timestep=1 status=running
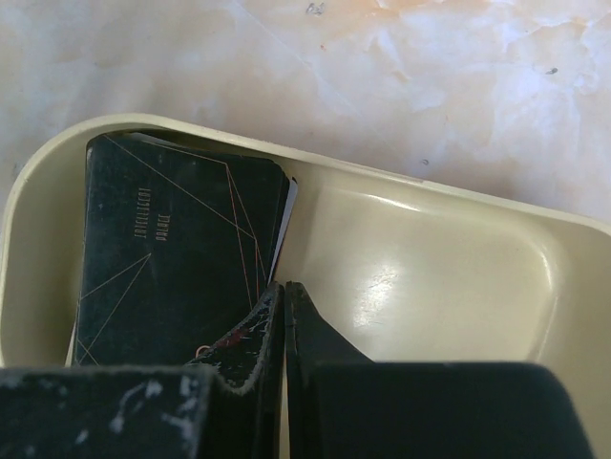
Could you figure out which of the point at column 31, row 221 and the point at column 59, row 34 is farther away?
the point at column 59, row 34
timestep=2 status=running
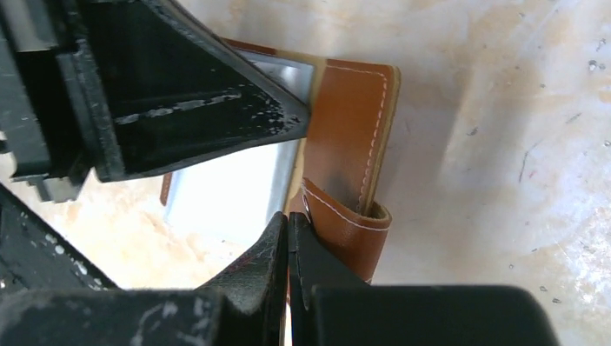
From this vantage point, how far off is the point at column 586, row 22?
12.6 centimeters
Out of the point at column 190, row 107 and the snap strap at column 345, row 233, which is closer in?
the snap strap at column 345, row 233
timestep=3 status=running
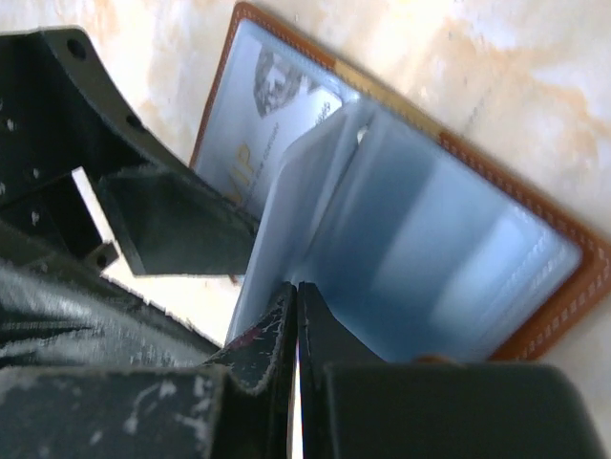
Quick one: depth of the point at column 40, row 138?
14.8 centimeters
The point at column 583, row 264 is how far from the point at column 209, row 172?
14.2 centimeters
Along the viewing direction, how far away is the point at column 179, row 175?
15.1 centimeters
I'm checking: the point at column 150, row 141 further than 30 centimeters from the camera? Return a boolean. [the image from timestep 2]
false
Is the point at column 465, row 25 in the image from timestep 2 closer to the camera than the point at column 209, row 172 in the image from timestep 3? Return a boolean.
true
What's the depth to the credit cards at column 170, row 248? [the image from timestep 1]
12.6 centimeters
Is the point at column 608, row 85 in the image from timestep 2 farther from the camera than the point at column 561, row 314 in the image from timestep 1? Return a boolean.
false
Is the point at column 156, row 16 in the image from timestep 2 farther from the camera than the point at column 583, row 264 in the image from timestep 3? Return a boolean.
true
